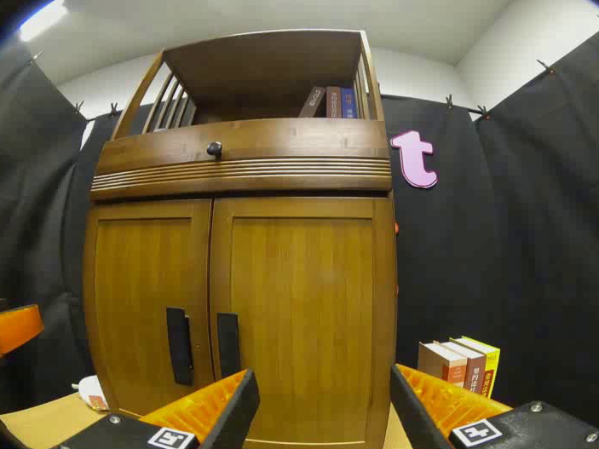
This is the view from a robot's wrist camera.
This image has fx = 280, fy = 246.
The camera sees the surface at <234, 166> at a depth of 43 cm.
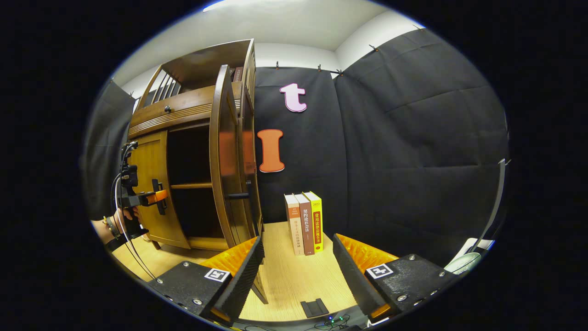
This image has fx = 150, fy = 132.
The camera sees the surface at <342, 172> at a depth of 106 cm.
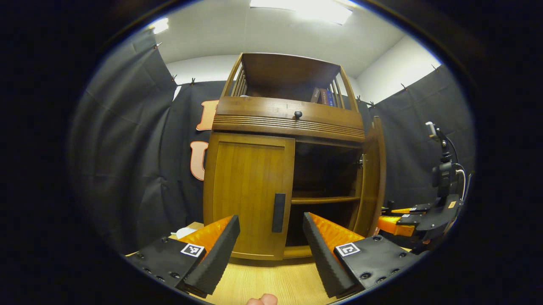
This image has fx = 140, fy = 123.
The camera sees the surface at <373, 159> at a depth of 37 cm.
